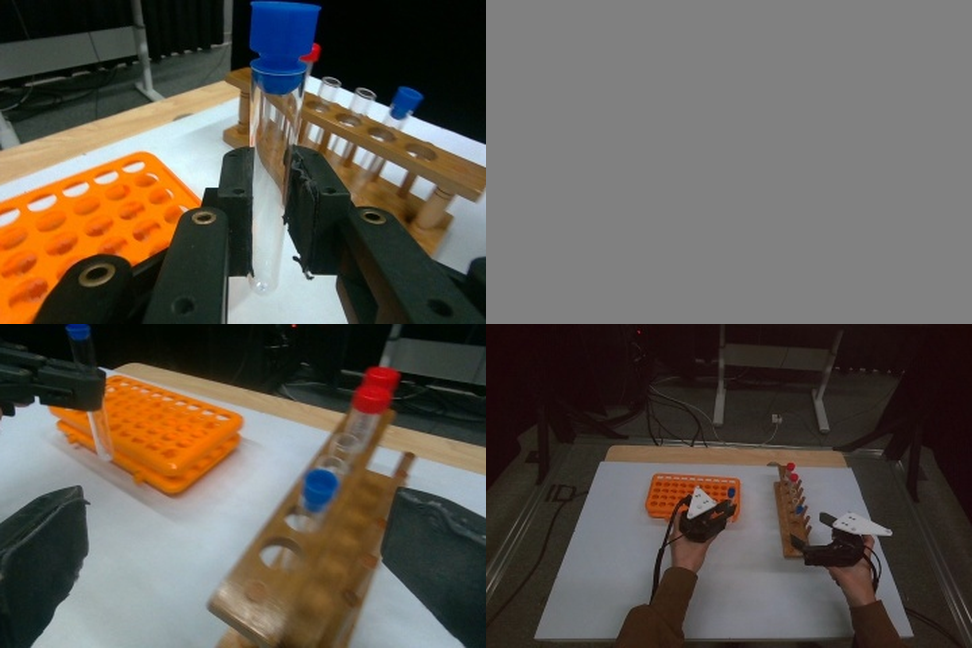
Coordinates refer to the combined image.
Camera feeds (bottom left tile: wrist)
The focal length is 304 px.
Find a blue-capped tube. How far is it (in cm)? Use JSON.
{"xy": [318, 487], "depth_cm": 14.8}
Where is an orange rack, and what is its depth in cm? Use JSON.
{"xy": [166, 432], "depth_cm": 33.0}
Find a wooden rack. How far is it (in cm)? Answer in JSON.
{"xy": [326, 570], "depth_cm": 22.8}
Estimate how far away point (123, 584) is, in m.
0.247
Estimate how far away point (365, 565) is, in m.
0.166
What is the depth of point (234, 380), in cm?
162.2
